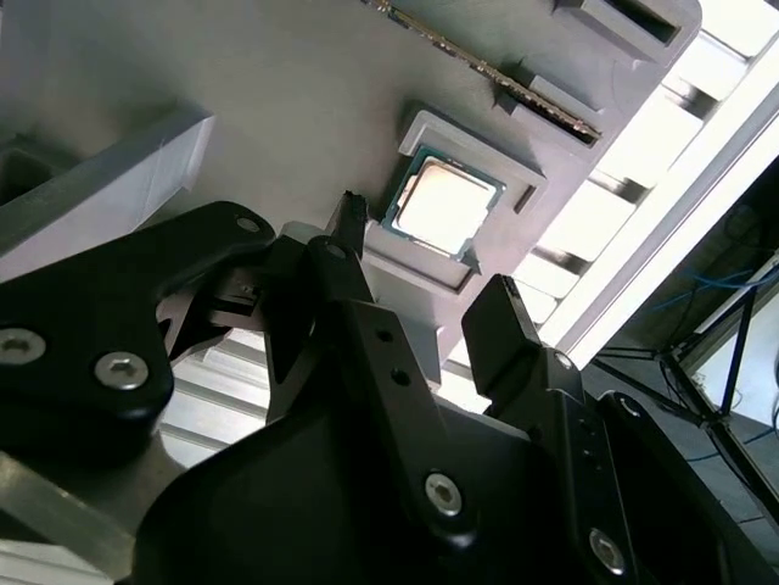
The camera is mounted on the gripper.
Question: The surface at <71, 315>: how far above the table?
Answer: 138 mm.

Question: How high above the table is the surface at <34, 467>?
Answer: 156 mm.

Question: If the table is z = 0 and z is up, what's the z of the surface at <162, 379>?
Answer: 144 mm.

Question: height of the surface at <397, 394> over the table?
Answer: 138 mm.

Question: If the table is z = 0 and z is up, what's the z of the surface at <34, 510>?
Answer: 158 mm.

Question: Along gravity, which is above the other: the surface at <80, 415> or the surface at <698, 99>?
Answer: The surface at <80, 415>.

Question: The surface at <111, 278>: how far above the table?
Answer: 127 mm.

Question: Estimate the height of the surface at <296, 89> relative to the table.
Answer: 0 mm.

